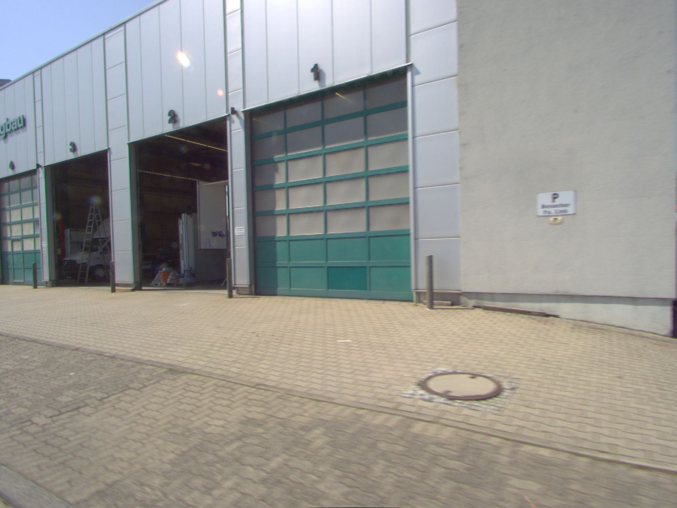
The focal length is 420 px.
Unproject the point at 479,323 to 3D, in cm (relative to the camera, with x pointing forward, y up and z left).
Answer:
(672, -109, -231)

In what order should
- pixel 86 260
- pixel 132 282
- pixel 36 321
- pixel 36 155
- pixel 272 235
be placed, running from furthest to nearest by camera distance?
pixel 86 260 → pixel 36 155 → pixel 132 282 → pixel 272 235 → pixel 36 321

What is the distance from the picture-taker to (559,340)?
570 cm

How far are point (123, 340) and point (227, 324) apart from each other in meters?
1.69

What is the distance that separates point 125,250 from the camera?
14349 mm

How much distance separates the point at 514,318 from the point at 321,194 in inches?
207

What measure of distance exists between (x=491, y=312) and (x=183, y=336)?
533 cm

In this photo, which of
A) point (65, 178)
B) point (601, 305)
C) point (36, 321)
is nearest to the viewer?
point (601, 305)

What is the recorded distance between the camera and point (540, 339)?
5761 mm

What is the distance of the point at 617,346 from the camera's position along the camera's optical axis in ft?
18.0

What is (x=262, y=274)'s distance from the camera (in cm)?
1124

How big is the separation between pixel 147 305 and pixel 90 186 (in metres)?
23.5

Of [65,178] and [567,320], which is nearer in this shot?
[567,320]

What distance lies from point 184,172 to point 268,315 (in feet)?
77.9

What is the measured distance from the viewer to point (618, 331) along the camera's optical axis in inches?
250

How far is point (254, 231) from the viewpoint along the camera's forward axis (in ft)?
37.0

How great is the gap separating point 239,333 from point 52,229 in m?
14.9

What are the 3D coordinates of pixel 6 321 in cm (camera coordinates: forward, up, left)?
(903, -139, 703)

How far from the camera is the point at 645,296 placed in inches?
251

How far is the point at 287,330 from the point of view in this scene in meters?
6.85

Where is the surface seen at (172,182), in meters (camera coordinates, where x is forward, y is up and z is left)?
(35.44, 5.79, 13.86)

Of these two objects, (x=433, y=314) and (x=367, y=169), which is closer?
(x=433, y=314)

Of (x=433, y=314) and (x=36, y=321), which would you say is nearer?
(x=433, y=314)
